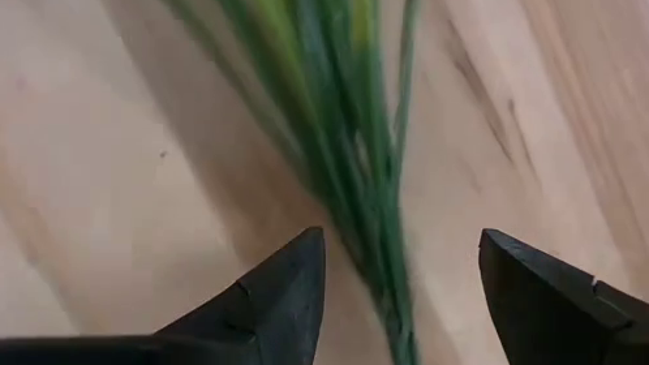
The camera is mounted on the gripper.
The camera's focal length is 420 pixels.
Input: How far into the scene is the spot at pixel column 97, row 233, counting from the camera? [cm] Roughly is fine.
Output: 13
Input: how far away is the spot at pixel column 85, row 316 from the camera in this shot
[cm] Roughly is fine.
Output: 14
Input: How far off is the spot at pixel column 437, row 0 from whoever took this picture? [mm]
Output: 112
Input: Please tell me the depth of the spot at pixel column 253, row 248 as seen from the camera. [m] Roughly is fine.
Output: 0.13
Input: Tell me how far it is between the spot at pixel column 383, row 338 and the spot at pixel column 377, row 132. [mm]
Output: 63
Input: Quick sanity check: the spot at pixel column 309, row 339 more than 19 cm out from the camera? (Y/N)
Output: N
